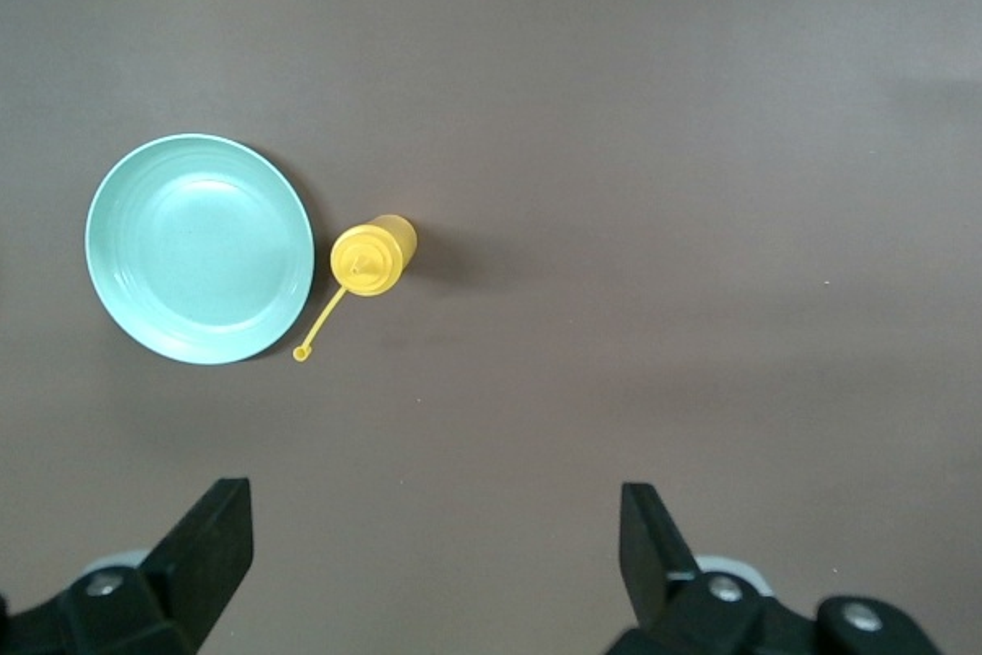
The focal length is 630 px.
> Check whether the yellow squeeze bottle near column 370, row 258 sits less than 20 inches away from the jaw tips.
Yes
